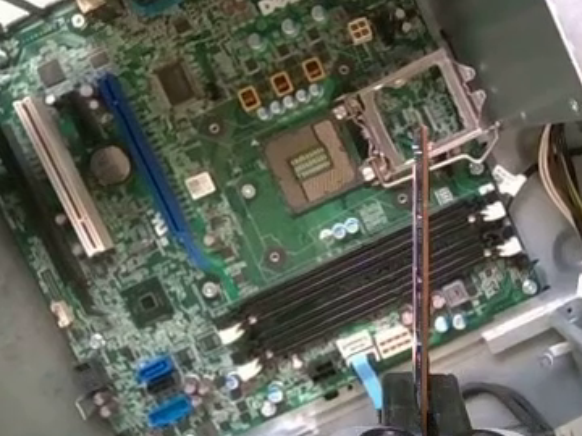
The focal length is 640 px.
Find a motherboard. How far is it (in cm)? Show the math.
Pixel: (189, 154)
Endpoints: (36, 276), (469, 87)
Span in the image = sqrt((469 - 36)**2 + (276 - 87)**2) = 472 px
True span ~ 24.7 cm
Distance from the camera = focal length * true span / span in the image = 640 * 24.7 / 472 = 33.5 cm
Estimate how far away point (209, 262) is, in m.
0.34
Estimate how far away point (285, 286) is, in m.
0.34
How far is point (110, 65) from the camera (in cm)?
33.3
